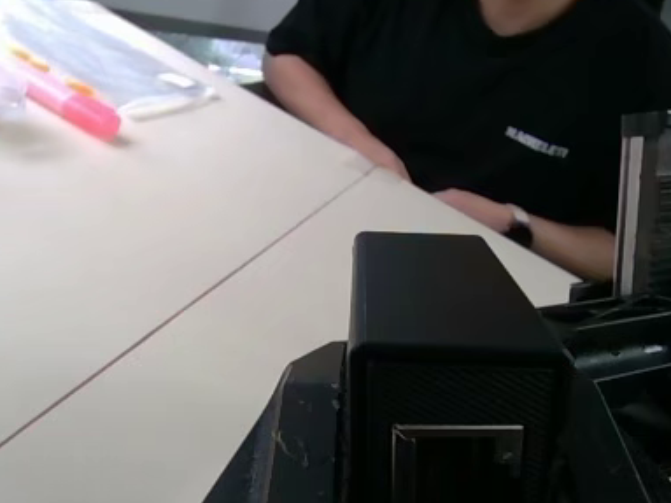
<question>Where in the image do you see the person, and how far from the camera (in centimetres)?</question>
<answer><491, 48>, 86.3 cm</answer>
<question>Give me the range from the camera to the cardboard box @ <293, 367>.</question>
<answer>No cardboard box in view.</answer>
